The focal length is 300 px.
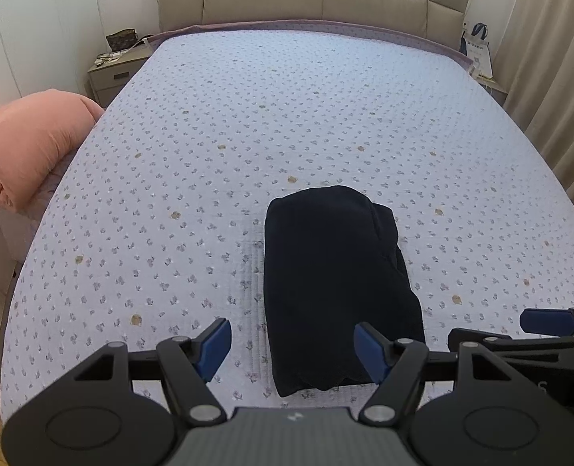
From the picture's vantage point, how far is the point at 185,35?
1.32m

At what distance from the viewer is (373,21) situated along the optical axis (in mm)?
1385

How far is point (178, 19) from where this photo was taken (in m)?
1.30

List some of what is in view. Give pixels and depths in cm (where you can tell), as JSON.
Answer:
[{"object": "bed", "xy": [214, 151]}, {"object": "dark navy garment", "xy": [334, 283]}, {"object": "rolled pink duvet", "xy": [23, 142]}, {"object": "nightstand", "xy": [115, 71], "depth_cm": 137.4}]

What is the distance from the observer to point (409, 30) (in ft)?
4.62

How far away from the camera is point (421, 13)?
52.01 inches

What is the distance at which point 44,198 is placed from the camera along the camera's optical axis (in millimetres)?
763

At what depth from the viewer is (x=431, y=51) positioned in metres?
1.44

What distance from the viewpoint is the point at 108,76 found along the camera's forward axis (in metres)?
1.39

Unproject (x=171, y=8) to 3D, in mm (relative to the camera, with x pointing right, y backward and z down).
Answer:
(-662, -1247, -1288)

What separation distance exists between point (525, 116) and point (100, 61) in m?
2.74

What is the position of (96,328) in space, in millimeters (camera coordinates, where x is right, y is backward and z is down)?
(-323, -411, 156)

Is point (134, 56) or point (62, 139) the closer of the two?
point (62, 139)

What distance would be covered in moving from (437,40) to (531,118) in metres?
0.79

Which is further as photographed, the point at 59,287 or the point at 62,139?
the point at 62,139

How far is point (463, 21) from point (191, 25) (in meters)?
1.68

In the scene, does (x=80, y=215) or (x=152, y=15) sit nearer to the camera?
(x=80, y=215)

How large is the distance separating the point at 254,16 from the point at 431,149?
4.259 ft
